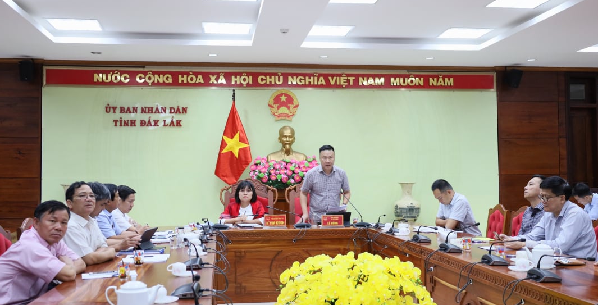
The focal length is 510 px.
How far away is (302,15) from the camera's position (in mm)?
5027

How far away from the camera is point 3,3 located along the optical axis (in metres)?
4.62

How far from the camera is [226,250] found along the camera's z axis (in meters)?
4.48

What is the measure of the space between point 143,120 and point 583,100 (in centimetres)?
670

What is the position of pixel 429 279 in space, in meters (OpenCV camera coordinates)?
(0.90, 0.87, 3.49)

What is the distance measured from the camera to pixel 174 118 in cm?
708

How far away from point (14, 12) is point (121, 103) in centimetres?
224

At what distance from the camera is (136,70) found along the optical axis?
23.0 ft

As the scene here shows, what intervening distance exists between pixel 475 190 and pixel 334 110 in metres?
2.42

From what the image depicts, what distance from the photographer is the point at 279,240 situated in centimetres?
462

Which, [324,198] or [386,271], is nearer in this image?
[386,271]

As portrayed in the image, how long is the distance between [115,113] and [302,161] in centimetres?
266

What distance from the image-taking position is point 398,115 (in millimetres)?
7462

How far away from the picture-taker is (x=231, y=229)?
183 inches

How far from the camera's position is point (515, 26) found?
596 cm

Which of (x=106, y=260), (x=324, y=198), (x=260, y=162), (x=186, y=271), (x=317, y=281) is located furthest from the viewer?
(x=260, y=162)

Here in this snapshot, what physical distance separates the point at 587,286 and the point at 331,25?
14.1 ft

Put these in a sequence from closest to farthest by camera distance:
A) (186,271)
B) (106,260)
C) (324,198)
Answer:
1. (186,271)
2. (106,260)
3. (324,198)

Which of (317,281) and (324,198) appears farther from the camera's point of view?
(324,198)

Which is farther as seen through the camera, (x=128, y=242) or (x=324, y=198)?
(x=324, y=198)

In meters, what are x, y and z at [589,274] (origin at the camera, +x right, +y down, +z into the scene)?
(1.39, 0.58, 2.42)

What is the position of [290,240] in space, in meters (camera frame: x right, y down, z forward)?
(-0.08, 0.81, 4.63)

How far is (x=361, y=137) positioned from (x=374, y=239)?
299cm
